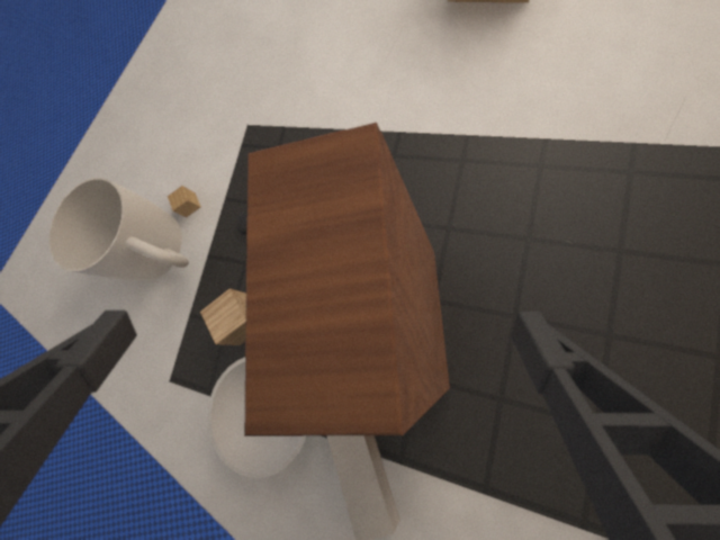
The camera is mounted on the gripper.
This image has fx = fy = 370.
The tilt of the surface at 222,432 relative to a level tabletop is 54°.
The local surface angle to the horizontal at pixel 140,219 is 89°.
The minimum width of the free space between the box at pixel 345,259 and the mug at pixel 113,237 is 15.3 cm.
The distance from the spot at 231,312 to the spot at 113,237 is 17.7 cm.
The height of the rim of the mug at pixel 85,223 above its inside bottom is 6.2 cm.
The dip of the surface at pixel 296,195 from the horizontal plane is 0°.
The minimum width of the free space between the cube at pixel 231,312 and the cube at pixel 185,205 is 11.0 cm.
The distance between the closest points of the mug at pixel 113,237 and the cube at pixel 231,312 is 4.4 cm.
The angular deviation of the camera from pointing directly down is 22°.
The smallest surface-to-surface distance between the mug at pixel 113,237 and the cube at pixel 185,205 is 0.7 cm.
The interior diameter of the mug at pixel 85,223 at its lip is 7.8 cm.
